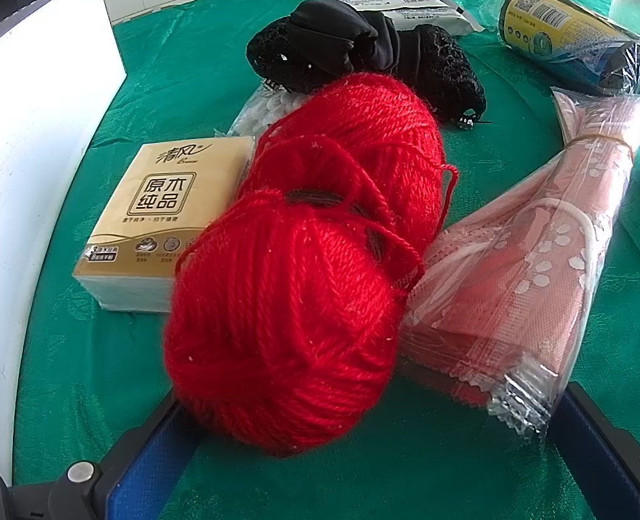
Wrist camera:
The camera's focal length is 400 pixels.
camera depth of the point at (464, 310): 10cm
direct distance the point at (515, 514)–the point at (464, 310): 6cm
distance from camera to the point at (390, 253): 10cm
dist the point at (596, 256) to the point at (390, 253): 6cm
